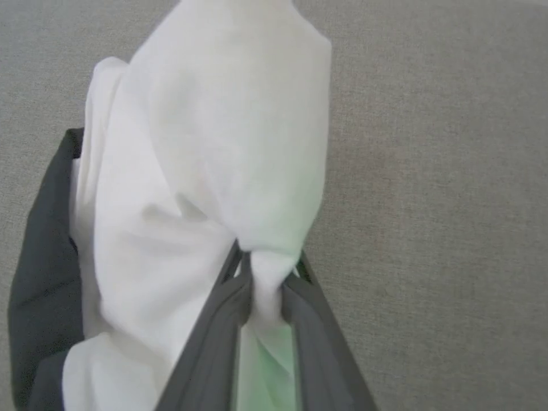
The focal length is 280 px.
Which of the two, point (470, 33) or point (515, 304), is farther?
point (470, 33)

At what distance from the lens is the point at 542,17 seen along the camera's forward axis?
0.799 ft

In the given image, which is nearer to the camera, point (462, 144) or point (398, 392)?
point (398, 392)

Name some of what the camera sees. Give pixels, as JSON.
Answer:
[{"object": "garment", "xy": [211, 171]}]

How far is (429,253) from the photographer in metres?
0.17

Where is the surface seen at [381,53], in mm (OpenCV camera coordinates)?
(86, -121, 223)

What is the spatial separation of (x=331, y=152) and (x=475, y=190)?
9.3 centimetres

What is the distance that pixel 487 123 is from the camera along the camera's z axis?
0.20 meters

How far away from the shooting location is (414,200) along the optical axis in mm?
177

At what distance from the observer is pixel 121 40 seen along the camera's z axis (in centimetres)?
24.4

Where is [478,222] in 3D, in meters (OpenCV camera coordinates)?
(0.125, 0.010, 0.172)

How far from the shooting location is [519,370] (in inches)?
5.83

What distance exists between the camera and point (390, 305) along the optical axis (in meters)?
0.16

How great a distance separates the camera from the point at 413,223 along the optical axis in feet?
0.56

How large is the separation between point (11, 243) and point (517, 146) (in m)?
0.35

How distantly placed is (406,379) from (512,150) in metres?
0.16

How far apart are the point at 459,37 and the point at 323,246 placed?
0.21 metres

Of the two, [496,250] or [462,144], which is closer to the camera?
[496,250]
